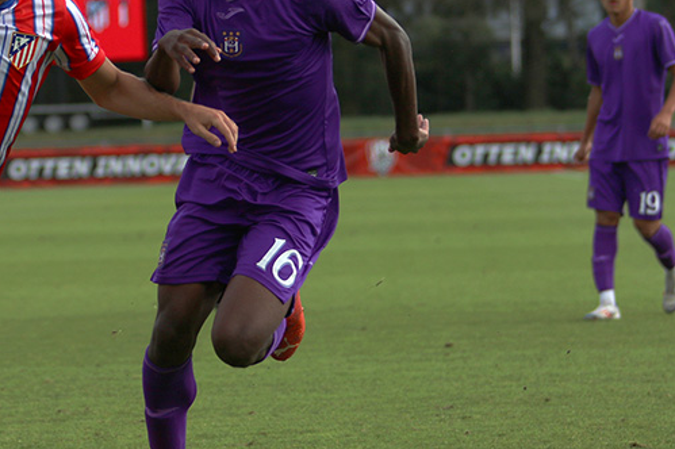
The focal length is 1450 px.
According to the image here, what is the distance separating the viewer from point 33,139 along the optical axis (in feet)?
142

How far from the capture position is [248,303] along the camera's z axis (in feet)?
16.2

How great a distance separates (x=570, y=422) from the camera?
633 cm

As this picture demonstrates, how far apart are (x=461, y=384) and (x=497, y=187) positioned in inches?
844

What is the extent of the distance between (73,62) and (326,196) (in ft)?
3.46

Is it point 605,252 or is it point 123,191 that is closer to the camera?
point 605,252

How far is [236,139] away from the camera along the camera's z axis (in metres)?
4.85

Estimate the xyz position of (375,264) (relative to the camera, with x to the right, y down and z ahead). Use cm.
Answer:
(37, 39, 1450)

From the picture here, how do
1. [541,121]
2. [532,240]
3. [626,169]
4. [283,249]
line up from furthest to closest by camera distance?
[541,121] > [532,240] > [626,169] > [283,249]

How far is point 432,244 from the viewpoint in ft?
54.4

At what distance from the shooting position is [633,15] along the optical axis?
32.8 ft

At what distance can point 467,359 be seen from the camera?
8.31 meters

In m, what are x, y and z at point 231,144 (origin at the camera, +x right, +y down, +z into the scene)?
(-0.35, -0.27, 4.81)

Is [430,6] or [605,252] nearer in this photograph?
[605,252]

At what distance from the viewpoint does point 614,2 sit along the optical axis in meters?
9.63

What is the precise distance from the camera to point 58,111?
43263 millimetres

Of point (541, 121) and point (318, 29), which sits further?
point (541, 121)

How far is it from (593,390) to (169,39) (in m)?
3.25

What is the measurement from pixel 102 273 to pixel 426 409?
769 cm

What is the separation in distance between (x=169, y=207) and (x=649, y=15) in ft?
49.8

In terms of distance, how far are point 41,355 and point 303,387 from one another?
84.7 inches

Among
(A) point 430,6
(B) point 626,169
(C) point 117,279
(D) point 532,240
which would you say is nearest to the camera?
(B) point 626,169

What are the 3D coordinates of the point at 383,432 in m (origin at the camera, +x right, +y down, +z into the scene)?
(0.19, 0.88, 6.24)
